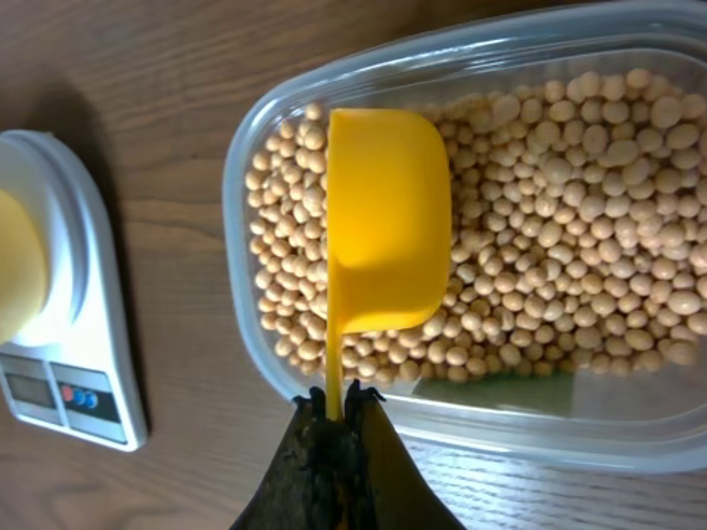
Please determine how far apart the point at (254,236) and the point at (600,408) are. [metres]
0.122 metres
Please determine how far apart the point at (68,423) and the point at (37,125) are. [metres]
0.218 metres
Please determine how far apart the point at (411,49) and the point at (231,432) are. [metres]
0.242 metres
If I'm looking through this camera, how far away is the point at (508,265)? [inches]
6.2 inches
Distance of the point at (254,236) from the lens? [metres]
0.171 metres
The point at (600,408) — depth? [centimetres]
14.0 centimetres
